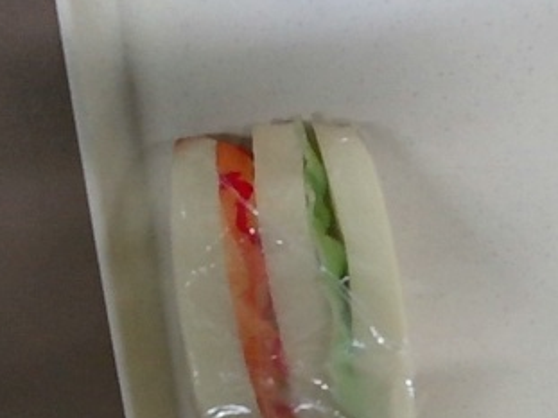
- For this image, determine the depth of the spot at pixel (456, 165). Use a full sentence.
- The spot at pixel (456, 165) has a depth from the camera of 181 mm.
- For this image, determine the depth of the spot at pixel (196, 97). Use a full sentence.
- The spot at pixel (196, 97) has a depth from the camera of 185 mm.
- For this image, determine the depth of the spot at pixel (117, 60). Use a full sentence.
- The spot at pixel (117, 60) has a depth from the camera of 184 mm.
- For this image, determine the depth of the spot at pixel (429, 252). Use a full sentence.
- The spot at pixel (429, 252) has a depth from the camera of 189 mm.
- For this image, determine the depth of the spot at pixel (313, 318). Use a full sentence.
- The spot at pixel (313, 318) has a depth from the camera of 153 mm.
